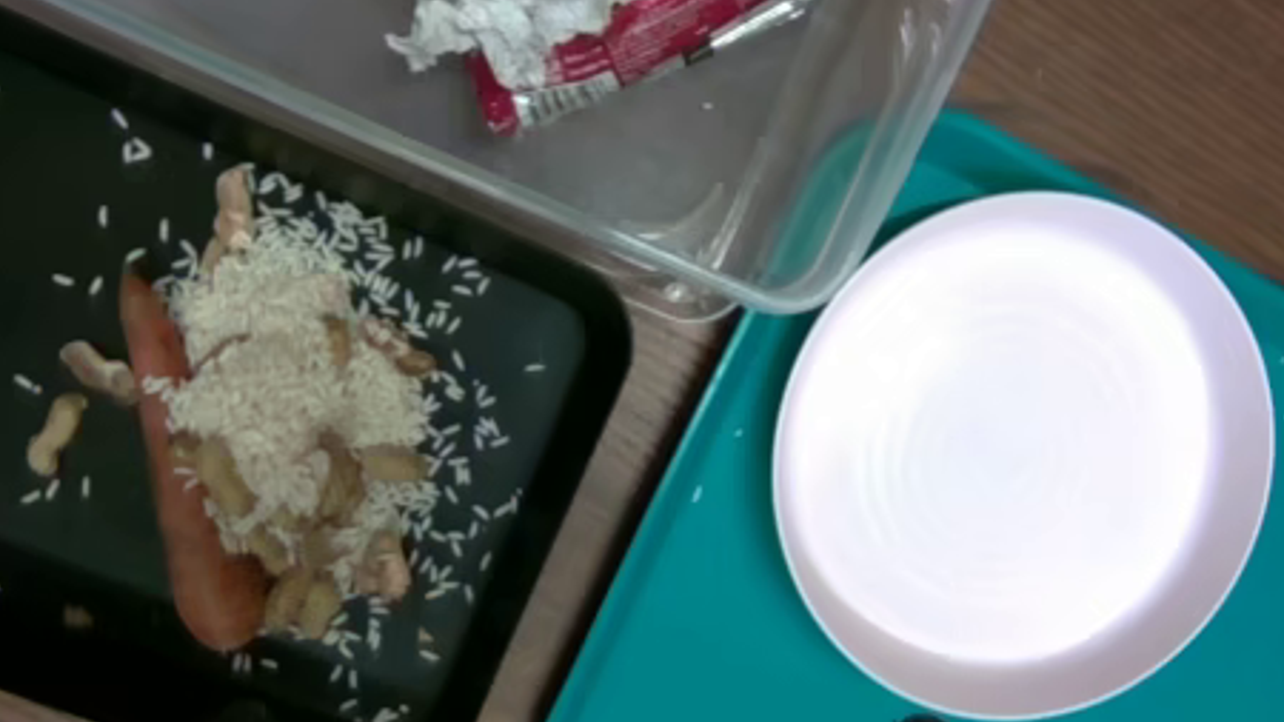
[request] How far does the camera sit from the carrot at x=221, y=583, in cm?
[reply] 29.3
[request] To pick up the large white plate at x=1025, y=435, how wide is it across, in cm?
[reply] 18.4
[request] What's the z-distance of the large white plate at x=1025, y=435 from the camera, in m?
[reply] 0.340
